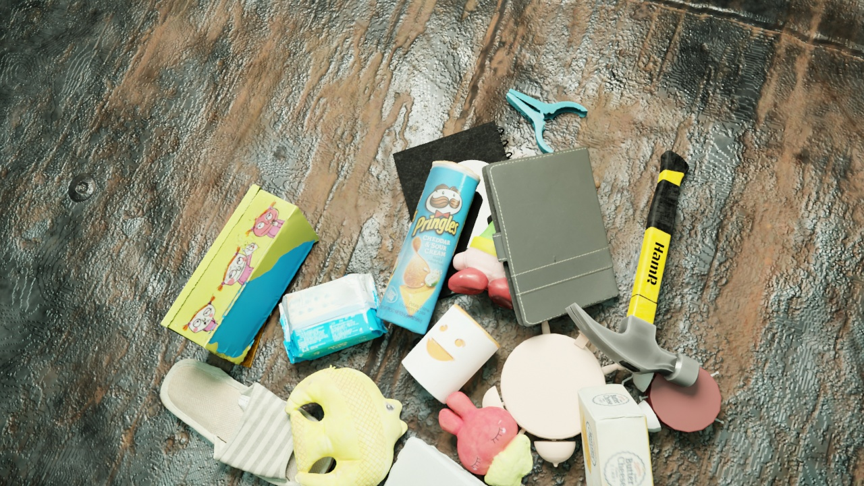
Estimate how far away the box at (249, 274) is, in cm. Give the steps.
Edges: (289, 202), (200, 346)
Physical size ≈ 23.0 cm
Apparent size = sqrt((289 - 200)^2 + (346 - 202)^2) = 169 px
Focal length ≈ 620 px
Depth = focal length * physical size / apparent size = 620 * 23.0 / 169 = 84.4 cm
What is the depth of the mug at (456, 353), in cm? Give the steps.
Edges: (478, 323), (420, 384)
Physical size ≈ 11.1 cm
Apparent size = sqrt((478 - 420)^2 + (384 - 323)^2) = 84 px
Depth = focal length * physical size / apparent size = 620 * 11.1 / 84 = 81.9 cm
